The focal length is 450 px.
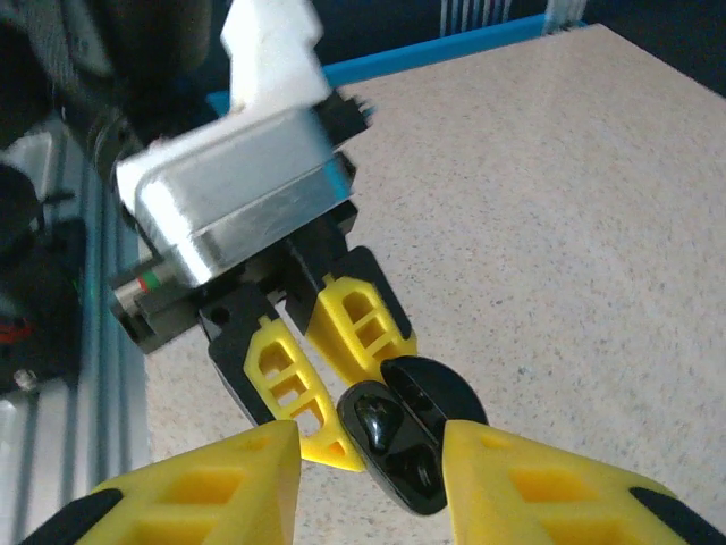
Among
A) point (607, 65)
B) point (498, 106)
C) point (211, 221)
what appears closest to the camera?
point (211, 221)

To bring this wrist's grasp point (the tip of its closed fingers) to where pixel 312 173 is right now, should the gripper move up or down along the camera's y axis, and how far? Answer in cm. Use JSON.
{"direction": "up", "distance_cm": 5.7}

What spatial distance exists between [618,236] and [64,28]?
436 mm

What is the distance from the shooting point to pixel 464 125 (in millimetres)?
538

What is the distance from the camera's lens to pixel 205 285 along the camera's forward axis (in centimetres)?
14.2

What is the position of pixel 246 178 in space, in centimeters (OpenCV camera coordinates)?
(-2.4, -2.0, 8.9)

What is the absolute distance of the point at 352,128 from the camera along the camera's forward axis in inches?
4.37

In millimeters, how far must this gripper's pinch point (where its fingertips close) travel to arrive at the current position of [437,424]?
56

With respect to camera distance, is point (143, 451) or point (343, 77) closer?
point (143, 451)

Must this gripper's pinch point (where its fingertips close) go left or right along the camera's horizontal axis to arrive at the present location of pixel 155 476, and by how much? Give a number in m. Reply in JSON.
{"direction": "left", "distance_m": 0.033}

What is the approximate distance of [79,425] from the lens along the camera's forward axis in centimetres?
33.7

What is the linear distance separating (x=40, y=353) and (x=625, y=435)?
456 millimetres

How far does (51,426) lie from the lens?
1.107ft

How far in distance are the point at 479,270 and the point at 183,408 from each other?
0.894 feet

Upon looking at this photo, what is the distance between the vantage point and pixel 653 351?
1.128 feet

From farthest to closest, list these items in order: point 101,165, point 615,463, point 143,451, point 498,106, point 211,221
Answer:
point 498,106 → point 143,451 → point 615,463 → point 101,165 → point 211,221

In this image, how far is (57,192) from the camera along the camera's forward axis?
0.505 metres

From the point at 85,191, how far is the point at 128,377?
0.870 feet

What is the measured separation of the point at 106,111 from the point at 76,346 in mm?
283

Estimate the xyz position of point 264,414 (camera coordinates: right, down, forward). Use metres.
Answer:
(-0.032, 0.044, 0.140)

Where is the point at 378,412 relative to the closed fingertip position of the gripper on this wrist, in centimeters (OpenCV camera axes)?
(0.3, 1.0, 5.4)

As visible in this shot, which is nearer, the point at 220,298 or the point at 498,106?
the point at 220,298

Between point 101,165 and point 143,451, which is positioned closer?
point 101,165

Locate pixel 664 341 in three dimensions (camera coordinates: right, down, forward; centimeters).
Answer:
(23.7, 5.1, 34.8)

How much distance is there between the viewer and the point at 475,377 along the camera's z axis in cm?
34.0

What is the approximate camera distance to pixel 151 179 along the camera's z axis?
0.086m

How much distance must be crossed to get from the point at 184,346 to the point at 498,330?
262 mm
